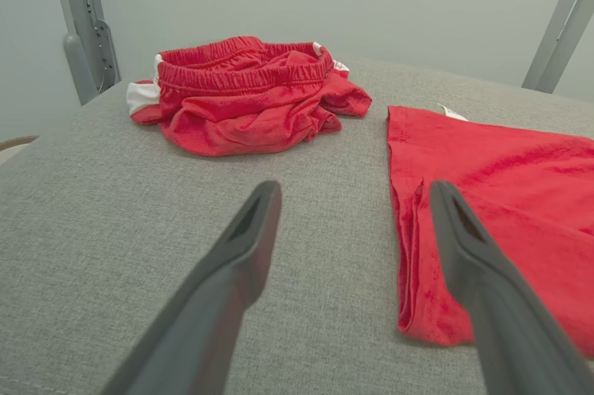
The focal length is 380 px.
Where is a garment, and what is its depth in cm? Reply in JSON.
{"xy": [243, 95], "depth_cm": 29.5}
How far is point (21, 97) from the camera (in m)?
0.64
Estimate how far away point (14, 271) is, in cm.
20.9
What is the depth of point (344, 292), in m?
0.22
